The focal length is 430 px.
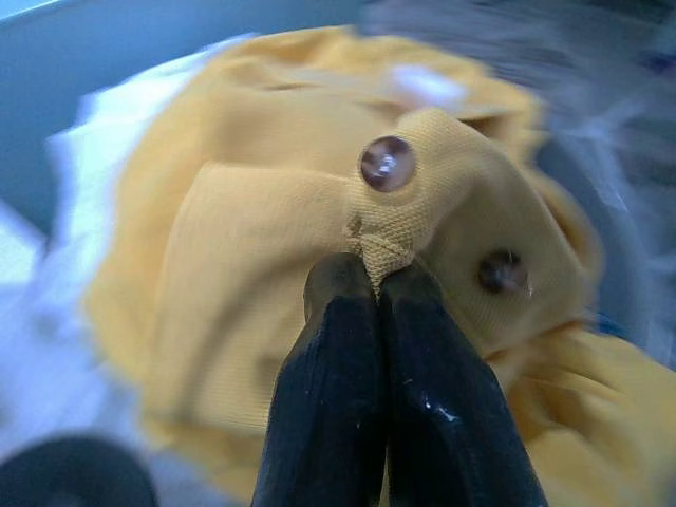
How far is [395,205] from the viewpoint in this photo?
0.277ft

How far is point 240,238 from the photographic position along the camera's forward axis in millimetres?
103

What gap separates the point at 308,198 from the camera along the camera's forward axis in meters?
0.10

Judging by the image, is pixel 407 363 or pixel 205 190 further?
pixel 205 190

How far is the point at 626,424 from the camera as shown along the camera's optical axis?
0.418 feet

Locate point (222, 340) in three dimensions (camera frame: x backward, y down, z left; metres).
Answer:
(-0.103, 0.021, 0.028)

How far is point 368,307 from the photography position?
7.4 cm

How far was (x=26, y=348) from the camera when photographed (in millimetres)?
834

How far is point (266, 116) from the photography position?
13.0 cm

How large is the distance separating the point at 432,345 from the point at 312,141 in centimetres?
7.9

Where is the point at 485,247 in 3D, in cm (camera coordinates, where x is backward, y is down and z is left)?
(-9.8, -0.1, -3.3)

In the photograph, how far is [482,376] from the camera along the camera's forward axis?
0.06m

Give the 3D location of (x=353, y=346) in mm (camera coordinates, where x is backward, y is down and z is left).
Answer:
(-65, 14, -2)

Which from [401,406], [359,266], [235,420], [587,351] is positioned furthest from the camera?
[587,351]

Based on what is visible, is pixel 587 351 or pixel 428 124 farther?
pixel 587 351

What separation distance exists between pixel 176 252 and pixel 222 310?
21 millimetres

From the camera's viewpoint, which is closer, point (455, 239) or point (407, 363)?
point (407, 363)

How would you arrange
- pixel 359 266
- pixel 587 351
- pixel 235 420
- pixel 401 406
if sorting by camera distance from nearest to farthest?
pixel 401 406 < pixel 359 266 < pixel 235 420 < pixel 587 351

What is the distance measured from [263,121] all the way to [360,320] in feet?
0.27

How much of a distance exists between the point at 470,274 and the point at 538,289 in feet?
0.06

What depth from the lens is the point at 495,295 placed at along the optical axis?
0.343 feet

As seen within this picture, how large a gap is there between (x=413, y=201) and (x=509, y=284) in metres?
0.04

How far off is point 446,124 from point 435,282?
0.03 meters
